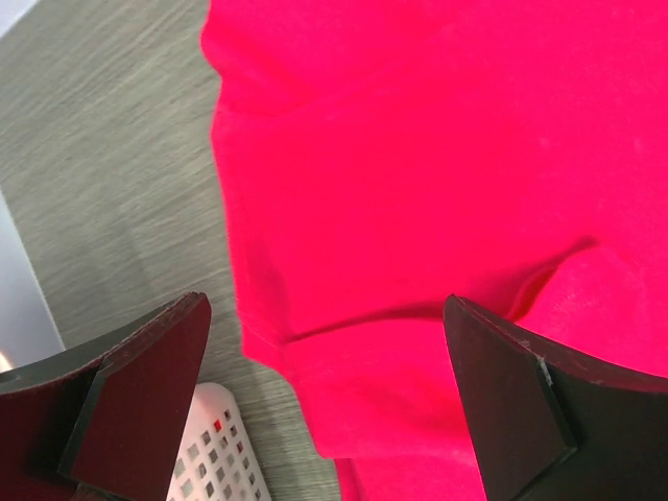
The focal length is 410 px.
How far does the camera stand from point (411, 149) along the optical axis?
20.2cm

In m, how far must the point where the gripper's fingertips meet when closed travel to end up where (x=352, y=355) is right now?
0.089

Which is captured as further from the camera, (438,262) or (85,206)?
(85,206)

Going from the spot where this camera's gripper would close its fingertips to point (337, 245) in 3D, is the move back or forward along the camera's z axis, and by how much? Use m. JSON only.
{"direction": "forward", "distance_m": 0.076}

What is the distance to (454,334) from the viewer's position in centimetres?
13.7

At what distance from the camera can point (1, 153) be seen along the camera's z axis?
318mm

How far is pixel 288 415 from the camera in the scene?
25.9 centimetres

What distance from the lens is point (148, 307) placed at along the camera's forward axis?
0.288 metres

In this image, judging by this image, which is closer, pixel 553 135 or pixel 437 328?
pixel 553 135

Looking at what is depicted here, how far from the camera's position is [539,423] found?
83 millimetres

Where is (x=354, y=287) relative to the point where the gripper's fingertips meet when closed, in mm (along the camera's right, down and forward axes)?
(14, 1, 75)

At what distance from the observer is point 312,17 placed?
20.7cm

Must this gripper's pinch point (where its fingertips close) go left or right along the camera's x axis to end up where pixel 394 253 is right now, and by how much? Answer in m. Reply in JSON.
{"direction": "right", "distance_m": 0.034}

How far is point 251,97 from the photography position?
8.87 inches

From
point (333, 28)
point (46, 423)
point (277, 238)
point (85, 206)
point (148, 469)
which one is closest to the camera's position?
point (46, 423)

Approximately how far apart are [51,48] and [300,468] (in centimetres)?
33.0

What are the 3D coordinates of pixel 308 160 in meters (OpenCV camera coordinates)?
(-0.014, -0.050, 0.222)

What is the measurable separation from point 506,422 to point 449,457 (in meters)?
0.127

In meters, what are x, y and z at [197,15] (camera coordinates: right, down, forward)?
(-0.079, -0.137, 0.234)

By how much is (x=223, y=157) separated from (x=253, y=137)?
0.073ft

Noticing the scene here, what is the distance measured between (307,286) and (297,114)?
0.310ft

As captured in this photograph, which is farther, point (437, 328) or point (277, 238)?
point (277, 238)

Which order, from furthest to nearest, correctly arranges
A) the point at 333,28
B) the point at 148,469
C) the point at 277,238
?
the point at 277,238 → the point at 333,28 → the point at 148,469

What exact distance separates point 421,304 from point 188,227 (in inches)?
6.06

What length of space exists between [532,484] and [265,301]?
17.9cm

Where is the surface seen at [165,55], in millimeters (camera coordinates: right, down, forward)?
(-103, -120, 247)

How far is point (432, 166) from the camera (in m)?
0.200
